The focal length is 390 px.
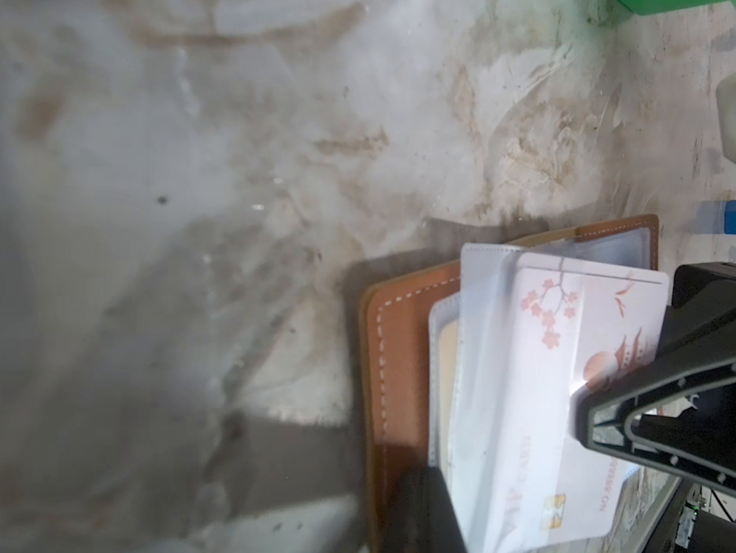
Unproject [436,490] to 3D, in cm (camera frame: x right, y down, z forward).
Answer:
(1.5, 4.3, 8.3)

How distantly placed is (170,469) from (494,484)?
8.4 cm

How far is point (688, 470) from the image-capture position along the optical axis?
0.115 meters

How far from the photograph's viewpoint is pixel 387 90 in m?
0.085

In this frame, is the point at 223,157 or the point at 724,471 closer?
the point at 223,157

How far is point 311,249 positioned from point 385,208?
0.067 ft

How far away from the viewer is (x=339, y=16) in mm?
77

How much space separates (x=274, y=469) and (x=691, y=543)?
428 mm

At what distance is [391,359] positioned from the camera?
86mm

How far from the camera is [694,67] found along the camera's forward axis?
26.2 centimetres

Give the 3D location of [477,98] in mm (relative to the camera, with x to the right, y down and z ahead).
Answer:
(31, -46, 105)

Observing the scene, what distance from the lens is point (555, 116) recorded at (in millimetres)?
134

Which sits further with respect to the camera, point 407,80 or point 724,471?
point 724,471

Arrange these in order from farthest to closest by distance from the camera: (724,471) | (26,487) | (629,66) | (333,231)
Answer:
(629,66) → (724,471) → (333,231) → (26,487)

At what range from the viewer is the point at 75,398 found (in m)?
0.059

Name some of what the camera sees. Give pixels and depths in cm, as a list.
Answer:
- white credit card [581, 328]: 11.1 cm

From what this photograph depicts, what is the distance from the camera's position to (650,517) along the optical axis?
0.284 meters

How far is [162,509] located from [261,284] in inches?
1.40
